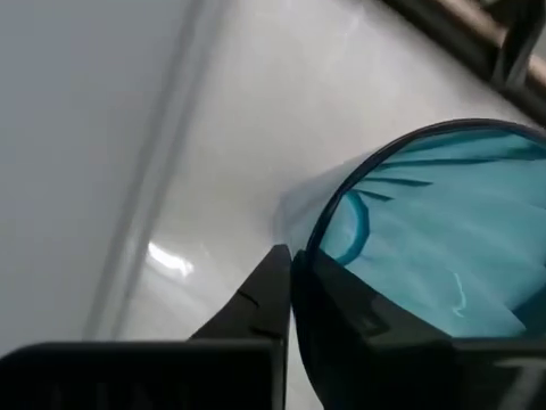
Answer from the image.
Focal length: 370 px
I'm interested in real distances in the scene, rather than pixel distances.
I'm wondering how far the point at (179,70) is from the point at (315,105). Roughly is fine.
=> I'd say 0.10 m.
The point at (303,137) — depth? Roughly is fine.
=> Looks like 0.27 m.
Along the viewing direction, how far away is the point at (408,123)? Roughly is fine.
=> Close to 0.28 m.
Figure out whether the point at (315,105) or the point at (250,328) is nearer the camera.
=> Should be the point at (250,328).
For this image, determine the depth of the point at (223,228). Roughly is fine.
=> I'd say 0.27 m.
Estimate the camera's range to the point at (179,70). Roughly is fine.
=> Estimated at 0.26 m.
